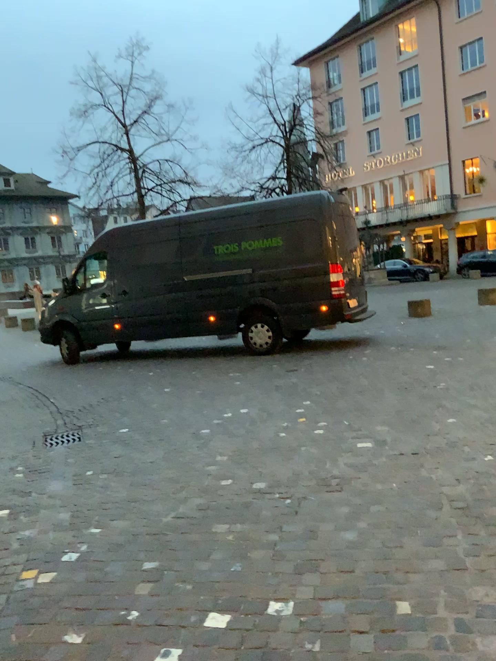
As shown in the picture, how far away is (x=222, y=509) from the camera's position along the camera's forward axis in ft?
11.0

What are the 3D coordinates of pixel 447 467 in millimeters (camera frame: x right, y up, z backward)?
(1294, -932, -3543)

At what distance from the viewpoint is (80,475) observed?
4.32 meters

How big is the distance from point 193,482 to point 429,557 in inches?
71.4

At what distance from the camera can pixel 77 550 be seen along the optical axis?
9.86ft

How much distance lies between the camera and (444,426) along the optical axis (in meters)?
4.40

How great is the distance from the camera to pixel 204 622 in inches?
87.3

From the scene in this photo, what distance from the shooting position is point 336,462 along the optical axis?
392 centimetres

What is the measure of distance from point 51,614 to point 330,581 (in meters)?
1.23

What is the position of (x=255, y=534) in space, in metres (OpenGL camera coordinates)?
(0.05, -1.14, -2.94)

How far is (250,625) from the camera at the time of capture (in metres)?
2.17

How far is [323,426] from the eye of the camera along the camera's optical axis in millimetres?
4867

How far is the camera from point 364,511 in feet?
10.1

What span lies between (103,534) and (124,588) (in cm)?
68

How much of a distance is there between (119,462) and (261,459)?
48.7 inches

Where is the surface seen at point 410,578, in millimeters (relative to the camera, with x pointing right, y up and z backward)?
(706, -1100, -2361)
